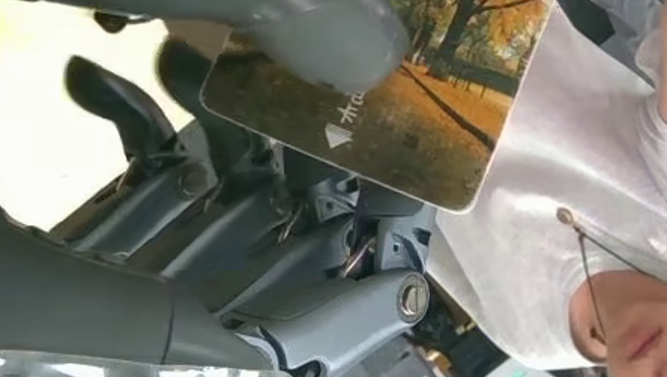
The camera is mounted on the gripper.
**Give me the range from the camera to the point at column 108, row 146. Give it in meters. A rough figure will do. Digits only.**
0.55

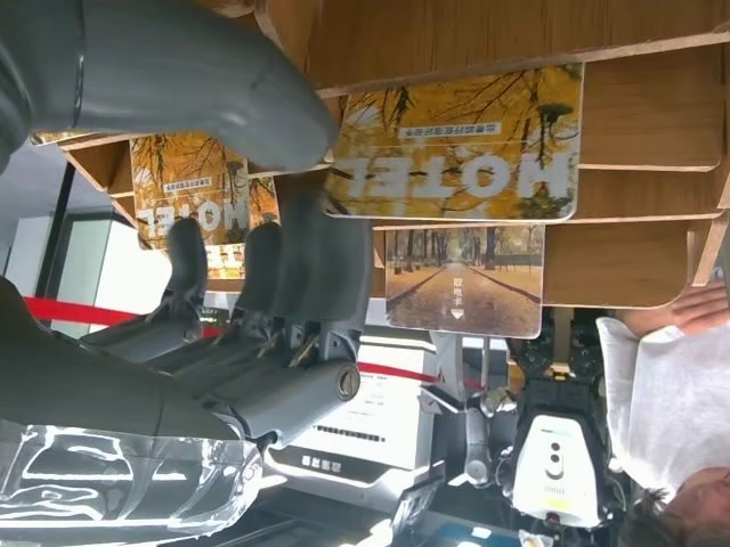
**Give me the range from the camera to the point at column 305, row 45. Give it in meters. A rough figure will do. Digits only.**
0.13

